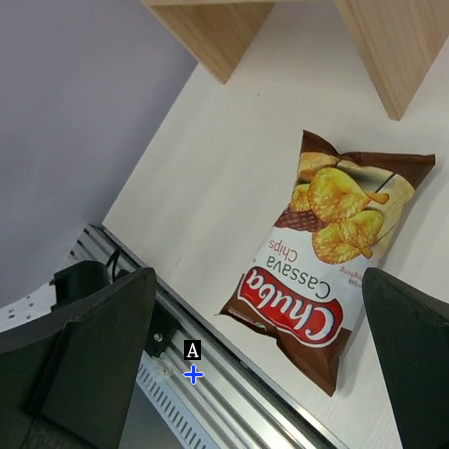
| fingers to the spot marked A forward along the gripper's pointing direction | 3.9 inches. |
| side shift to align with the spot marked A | Left 3.8 inches. |
